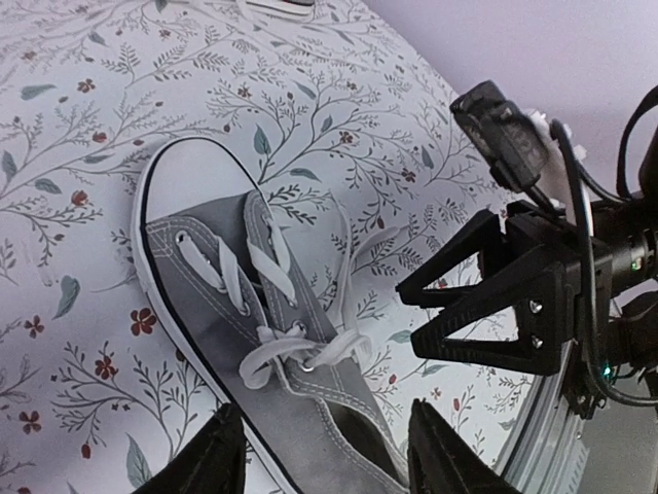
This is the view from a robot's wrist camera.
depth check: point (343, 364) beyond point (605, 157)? No
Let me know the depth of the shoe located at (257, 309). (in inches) 6.5
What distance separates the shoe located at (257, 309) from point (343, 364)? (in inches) 2.0
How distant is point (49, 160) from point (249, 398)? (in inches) 8.2
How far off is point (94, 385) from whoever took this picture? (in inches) 6.1
